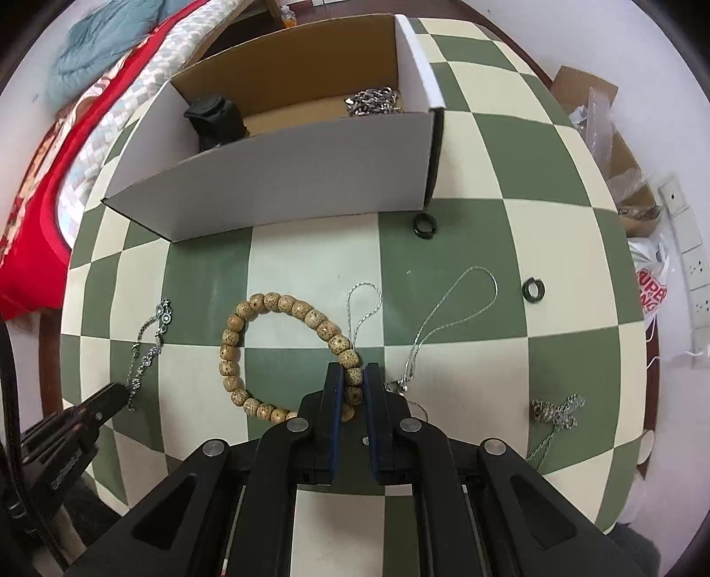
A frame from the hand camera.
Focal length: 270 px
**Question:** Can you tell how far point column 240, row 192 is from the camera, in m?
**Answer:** ~0.123 m

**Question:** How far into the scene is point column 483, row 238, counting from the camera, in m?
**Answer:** ~0.135 m

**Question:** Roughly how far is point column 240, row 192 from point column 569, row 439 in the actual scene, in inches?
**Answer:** ~8.9 in

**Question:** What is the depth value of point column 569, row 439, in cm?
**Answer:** ~10.4 cm

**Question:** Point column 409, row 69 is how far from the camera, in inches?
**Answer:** ~4.0 in

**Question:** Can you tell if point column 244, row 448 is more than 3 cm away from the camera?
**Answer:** yep

